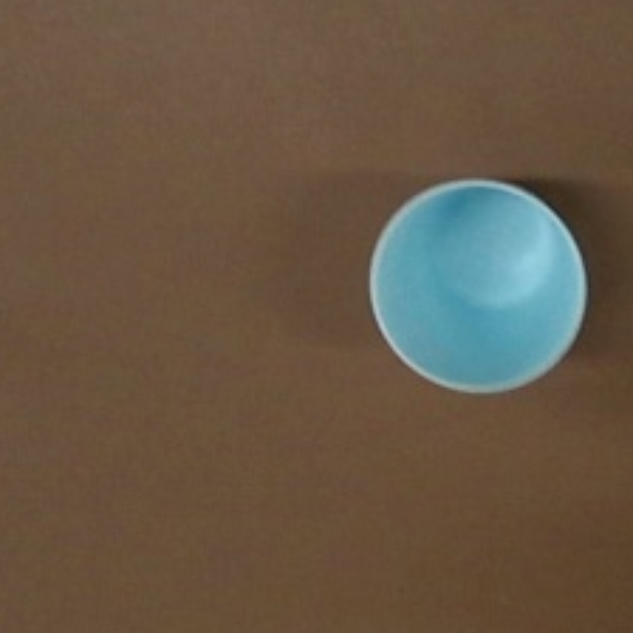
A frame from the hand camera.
Input: The blue cup would end up on which side, right or left, if the picture were turned through 360°?
A. right B. left
Output: A. right
Input: Would the blue cup be in the half of this photo touching the neighbouring image if the neighbour went on the right?
A. yes B. no
Output: A. yes
